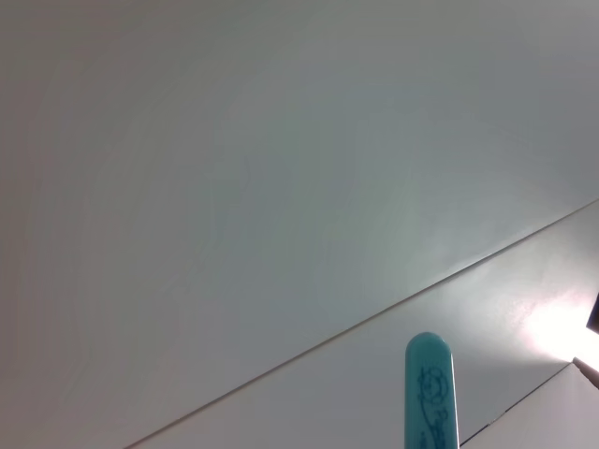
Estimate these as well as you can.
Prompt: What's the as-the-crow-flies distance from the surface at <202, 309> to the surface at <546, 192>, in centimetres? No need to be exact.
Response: Approx. 50 centimeters

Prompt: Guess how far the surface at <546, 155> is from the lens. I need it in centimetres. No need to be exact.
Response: Approx. 71 centimeters

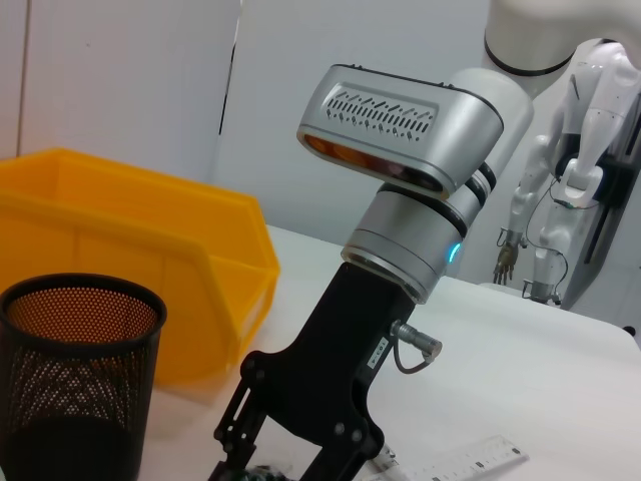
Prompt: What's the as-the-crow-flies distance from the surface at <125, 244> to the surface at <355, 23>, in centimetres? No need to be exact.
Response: Approx. 56 centimeters

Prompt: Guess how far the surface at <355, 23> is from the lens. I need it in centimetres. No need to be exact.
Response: Approx. 84 centimeters

